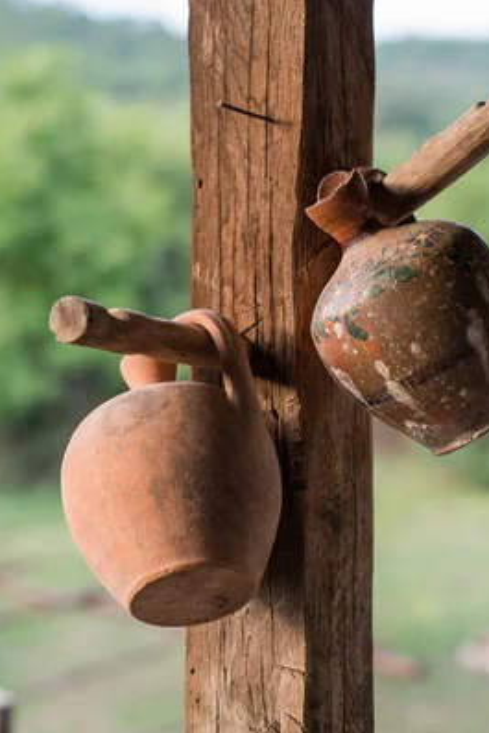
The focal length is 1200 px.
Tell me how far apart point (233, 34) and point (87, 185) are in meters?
8.60

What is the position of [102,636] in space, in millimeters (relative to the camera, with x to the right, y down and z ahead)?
(-1003, 1899, 8564)

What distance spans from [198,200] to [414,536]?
8.12 m

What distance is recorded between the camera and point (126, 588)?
3.04 feet

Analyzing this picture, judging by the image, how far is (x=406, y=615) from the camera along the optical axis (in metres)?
8.58

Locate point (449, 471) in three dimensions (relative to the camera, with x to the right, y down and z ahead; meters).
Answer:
(1.57, 0.81, 9.24)

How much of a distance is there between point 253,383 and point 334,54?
1.00ft

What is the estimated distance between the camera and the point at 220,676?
1071 millimetres

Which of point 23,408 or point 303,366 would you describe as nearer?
point 303,366

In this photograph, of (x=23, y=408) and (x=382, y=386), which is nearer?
(x=382, y=386)

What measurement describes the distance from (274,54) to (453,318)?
295 millimetres

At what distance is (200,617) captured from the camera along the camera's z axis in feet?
3.19

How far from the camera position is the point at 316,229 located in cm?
105

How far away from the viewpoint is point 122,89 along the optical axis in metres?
10.7

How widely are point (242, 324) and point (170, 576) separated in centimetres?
25

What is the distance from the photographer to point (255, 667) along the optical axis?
1.05 meters

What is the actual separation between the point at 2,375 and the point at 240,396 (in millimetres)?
8311

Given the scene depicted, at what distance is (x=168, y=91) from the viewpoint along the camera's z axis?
35.3ft

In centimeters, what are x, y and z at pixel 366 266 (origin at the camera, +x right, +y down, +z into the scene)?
(10, -8, 96)

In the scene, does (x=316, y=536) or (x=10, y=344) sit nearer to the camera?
(x=316, y=536)

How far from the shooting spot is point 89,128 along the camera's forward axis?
31.7 feet
